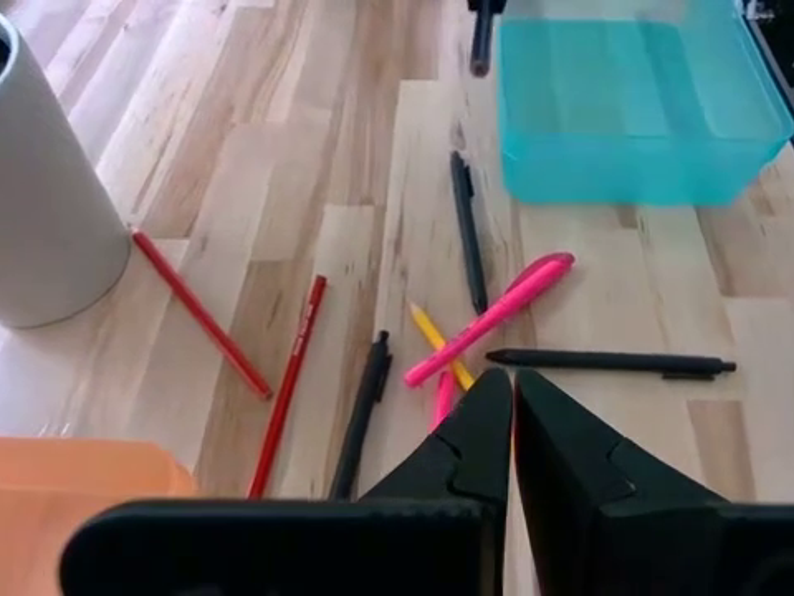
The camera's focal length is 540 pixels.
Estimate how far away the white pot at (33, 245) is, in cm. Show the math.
True size ≈ 15.2 cm
Edges: (33, 58), (33, 325)
Size in the image = 325 − 58 = 267 px
Distance = focal length × true size / size in the image = 540 × 15.2 / 267 = 30.7 cm
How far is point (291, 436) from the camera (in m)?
0.293
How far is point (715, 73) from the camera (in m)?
0.430
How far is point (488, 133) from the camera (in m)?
0.425
